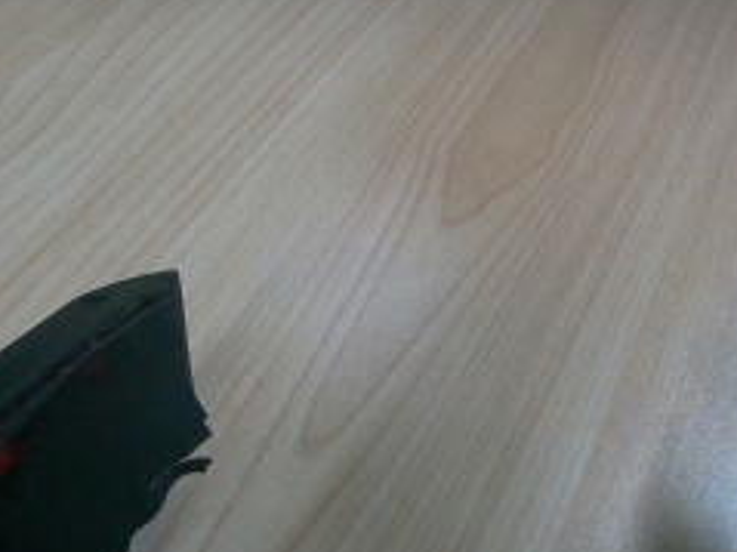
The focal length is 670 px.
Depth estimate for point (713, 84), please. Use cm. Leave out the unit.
17
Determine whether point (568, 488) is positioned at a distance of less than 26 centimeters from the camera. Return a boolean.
True
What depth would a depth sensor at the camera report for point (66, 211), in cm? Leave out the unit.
17
